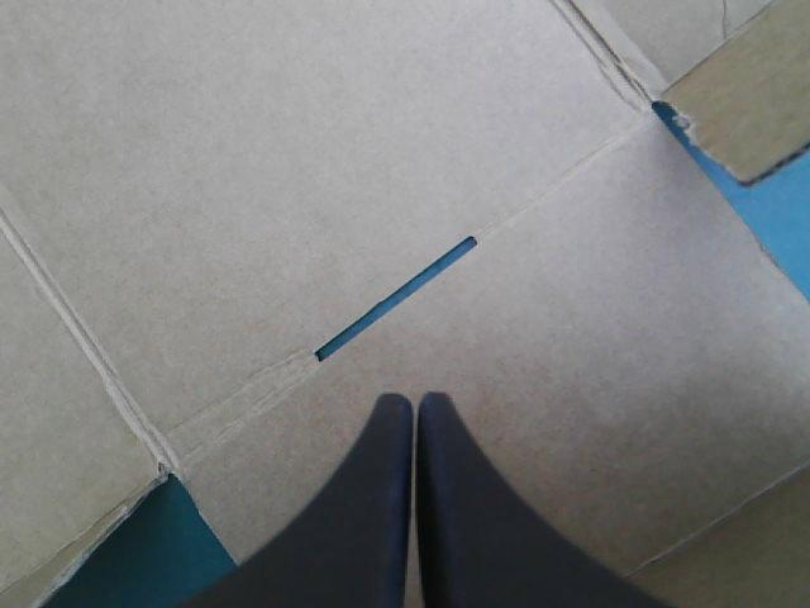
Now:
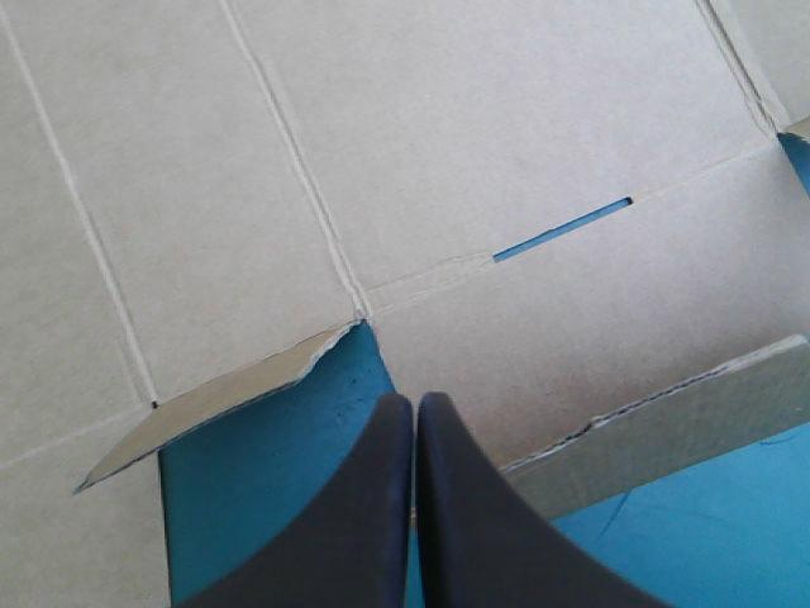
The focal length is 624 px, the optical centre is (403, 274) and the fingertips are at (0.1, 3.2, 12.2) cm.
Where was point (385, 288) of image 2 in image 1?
[187, 425]
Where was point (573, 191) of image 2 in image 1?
[399, 244]
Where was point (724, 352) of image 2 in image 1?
[642, 426]
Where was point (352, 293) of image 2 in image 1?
[147, 441]
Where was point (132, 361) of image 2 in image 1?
out of view
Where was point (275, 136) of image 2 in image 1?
[6, 253]
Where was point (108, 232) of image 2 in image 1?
out of view
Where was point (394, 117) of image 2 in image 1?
[149, 192]
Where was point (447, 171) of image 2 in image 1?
[232, 251]
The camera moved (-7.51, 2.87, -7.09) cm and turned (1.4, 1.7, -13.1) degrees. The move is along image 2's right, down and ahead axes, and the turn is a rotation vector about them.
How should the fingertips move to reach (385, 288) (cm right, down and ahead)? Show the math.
Same point in image 1: (187, 425)
Lens distortion: small
With the camera's turn undone = (187, 425) rotated by (-1.4, -1.7, 13.1) degrees = (134, 387)
Disparity in x = 134 - 385 = -251 px
Pixels from centre = 134 - 403 = -269 px
Depth = (focal length * move right - pixels from centre * move ahead) / disparity = (624 * (-7.51) - (-269) * (-7.09)) / (-251) = (-4686.24 - 1907.21) / (-251) = -6593.45 / (-251) = 26.3 cm
Right of the camera = (x - centre x) * depth / focal length = (385 - 403) * 26.3 / 624 = -0.8 cm
Down from the camera = (y - centre y) * depth / focal length = (288 - 274) * 26.3 / 624 = 0.6 cm
Offset = (right, down, depth) - fingertips = (-0.8, 0.6, 26.3) - (0.1, 3.2, 12.2) = (-0.9, -2.6, 14.1) cm
Is that point where the fingertips would close? no
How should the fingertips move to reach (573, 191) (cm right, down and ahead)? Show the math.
Same point in image 1: (399, 244)
Lens distortion: small
With the camera's turn undone = (399, 244) rotated by (-1.4, -1.7, 13.1) degrees = (386, 257)
Disparity in x = 386 - 573 = -187 px
Pixels from centre = 386 - 403 = -17 px
Depth = (focal length * move right - pixels from centre * move ahead) / disparity = (624 * (-7.51) - (-17) * (-7.09)) / (-187) = (-4686.24 - 120.53) / (-187) = -4806.77 / (-187) = 25.7 cm
Right of the camera = (x - centre x) * depth / focal length = (573 - 403) * 25.7 / 624 = 7.0 cm
Down from the camera = (y - centre y) * depth / focal length = (191 - 274) * 25.7 / 624 = -3.4 cm
Offset = (right, down, depth) - fingertips = (7.0, -3.4, 25.7) - (0.1, 3.2, 12.2) = (6.9, -6.6, 13.5) cm
Is that point where the fingertips would close? no
